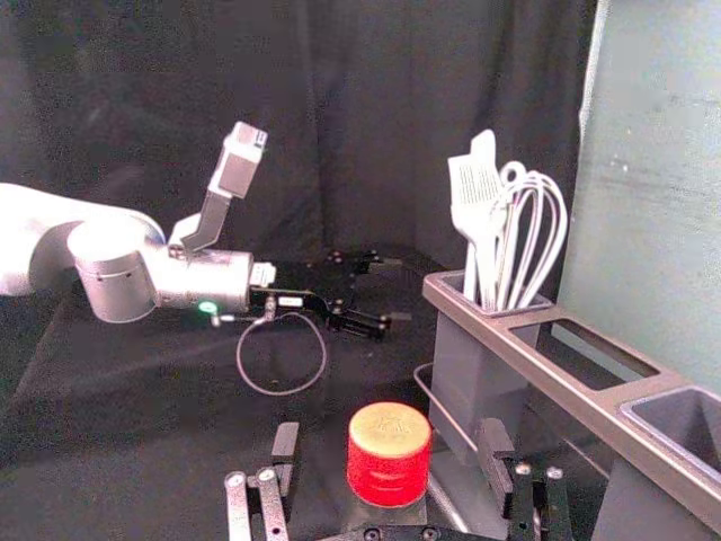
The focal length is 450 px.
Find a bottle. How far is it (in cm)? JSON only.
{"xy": [388, 455], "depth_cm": 14.4}
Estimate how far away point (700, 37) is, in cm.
64.2
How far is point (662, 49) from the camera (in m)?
0.690
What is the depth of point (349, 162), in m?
0.834
